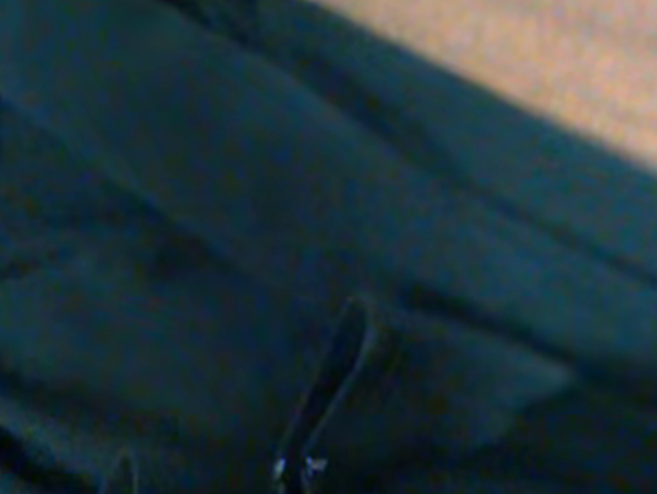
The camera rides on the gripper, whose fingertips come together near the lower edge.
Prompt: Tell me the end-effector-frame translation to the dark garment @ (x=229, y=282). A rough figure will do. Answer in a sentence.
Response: The fingertips need to go 2 cm to the left, 0 cm up and 8 cm forward.

